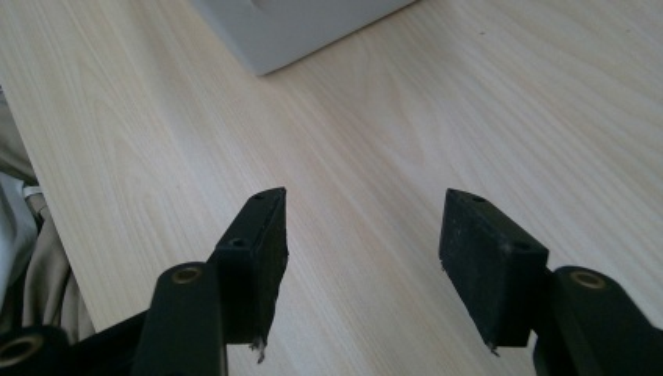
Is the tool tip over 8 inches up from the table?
Nope.

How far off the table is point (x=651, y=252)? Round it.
It's 0 inches up.

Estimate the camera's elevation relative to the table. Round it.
The camera is at 8 inches.

